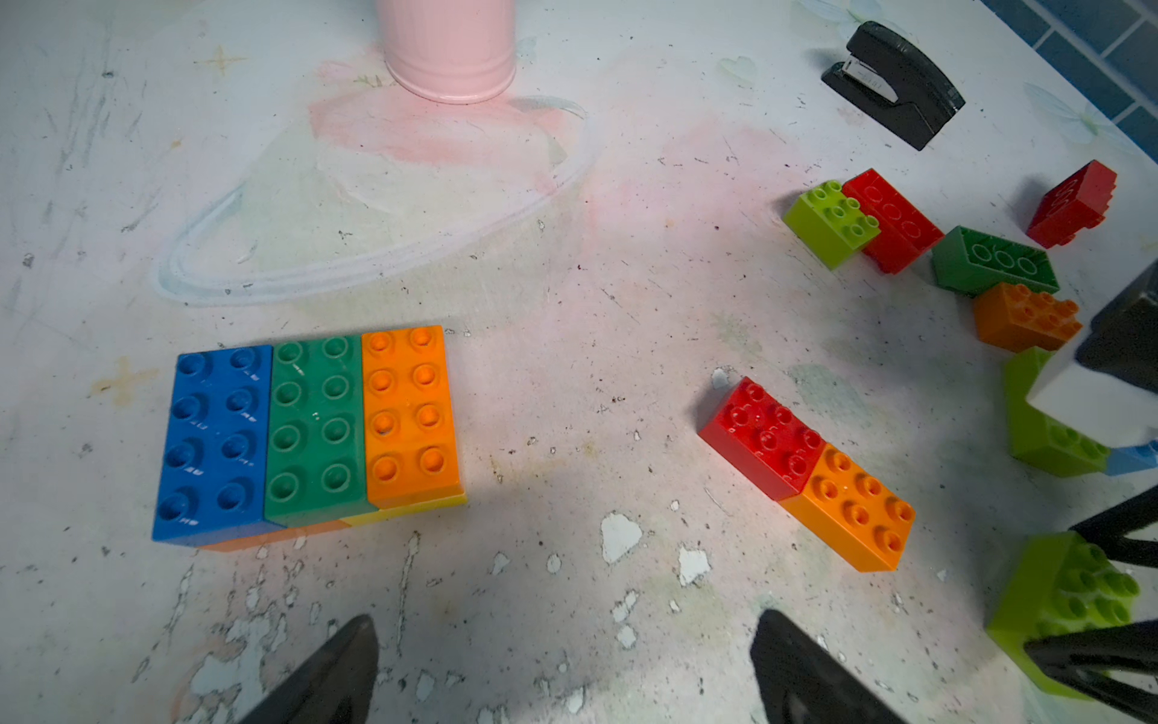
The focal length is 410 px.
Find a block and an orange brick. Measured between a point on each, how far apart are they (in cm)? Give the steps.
Block: at (854, 514), depth ≈ 17.7 cm
Orange brick: at (1023, 320), depth ≈ 24.5 cm
Gap across the image ≈ 17.5 cm
Depth gap = 24.5 - 17.7 = 6.8 cm
Straight-line distance = √(gap across the image² + depth gap²) = √(17.5² + 6.8²) = 18.8 cm
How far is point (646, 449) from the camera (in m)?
0.20
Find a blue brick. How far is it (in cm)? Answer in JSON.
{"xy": [211, 496], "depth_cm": 13.5}
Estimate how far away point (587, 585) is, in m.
0.17
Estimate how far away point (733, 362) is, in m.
0.23
